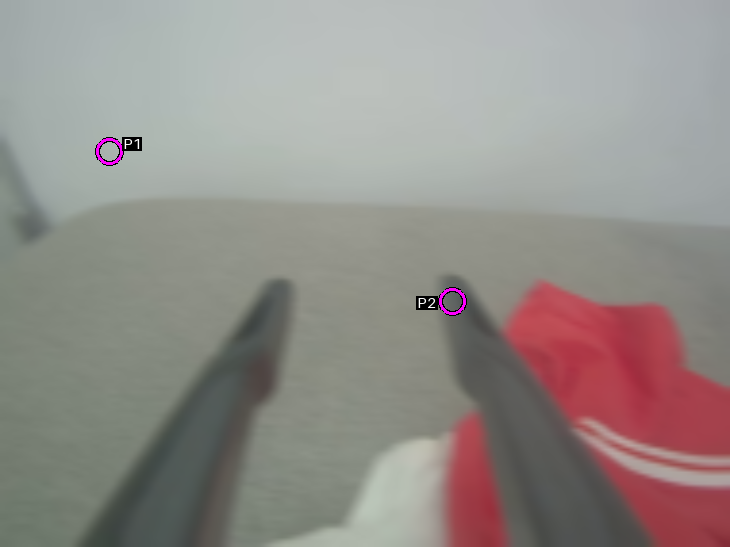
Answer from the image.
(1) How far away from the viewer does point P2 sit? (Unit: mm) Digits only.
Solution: 94
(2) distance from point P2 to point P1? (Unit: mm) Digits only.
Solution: 764
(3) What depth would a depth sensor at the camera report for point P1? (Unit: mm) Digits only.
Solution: 653
